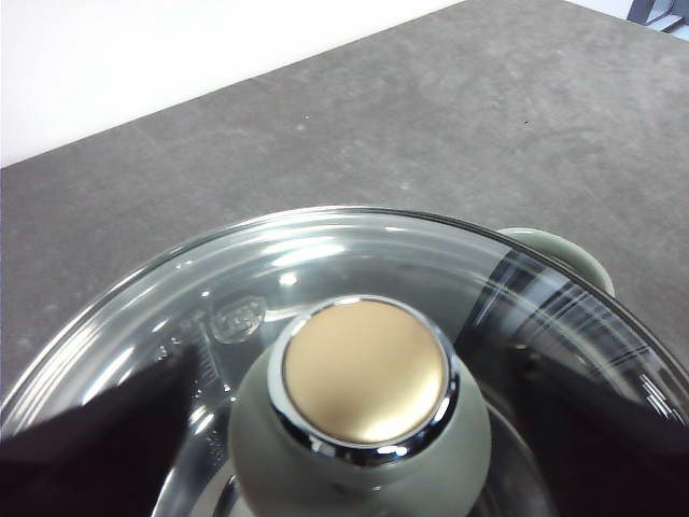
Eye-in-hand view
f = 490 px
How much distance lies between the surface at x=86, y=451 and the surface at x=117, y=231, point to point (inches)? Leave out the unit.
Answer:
15.8
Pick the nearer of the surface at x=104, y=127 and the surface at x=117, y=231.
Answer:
surface at x=117, y=231
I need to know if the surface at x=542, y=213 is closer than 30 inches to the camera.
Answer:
yes
